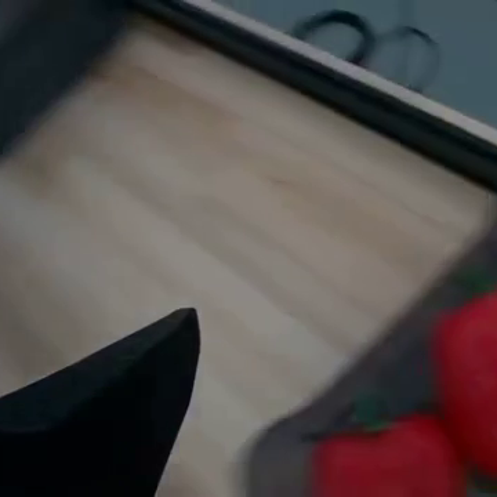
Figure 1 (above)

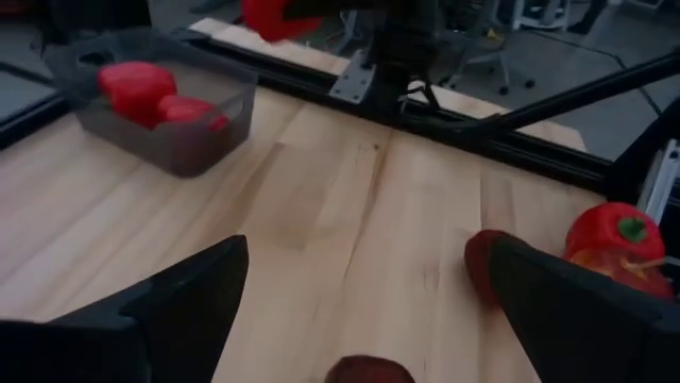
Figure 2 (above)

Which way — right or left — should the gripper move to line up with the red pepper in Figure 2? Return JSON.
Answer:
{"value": "left"}
